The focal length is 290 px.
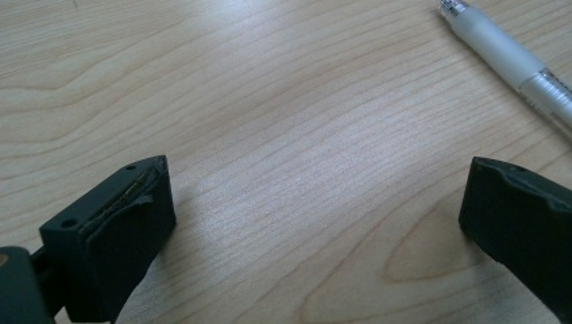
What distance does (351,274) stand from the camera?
9.1 centimetres

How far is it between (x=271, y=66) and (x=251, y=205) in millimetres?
60

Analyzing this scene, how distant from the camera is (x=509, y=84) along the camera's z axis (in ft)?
0.380

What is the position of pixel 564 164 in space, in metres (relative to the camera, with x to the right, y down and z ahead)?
(0.101, 0.001, 0.105)

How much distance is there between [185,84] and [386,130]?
0.271 feet

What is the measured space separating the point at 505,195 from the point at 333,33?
97 millimetres

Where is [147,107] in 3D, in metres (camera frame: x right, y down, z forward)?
(-0.055, -0.022, 0.116)

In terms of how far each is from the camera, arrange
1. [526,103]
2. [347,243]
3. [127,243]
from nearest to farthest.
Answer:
1. [127,243]
2. [347,243]
3. [526,103]

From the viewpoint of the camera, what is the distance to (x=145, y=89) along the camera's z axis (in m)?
0.119

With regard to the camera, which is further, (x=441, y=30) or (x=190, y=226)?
(x=441, y=30)

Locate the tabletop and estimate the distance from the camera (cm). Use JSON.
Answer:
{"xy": [270, 101], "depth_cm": 11.7}

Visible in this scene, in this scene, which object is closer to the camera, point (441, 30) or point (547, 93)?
point (547, 93)

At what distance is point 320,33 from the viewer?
0.431ft

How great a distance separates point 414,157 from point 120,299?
99mm

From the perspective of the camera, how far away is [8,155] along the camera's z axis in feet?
0.354

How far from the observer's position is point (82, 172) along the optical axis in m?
0.105

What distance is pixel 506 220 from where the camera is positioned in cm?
6.7

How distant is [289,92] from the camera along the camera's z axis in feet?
0.388
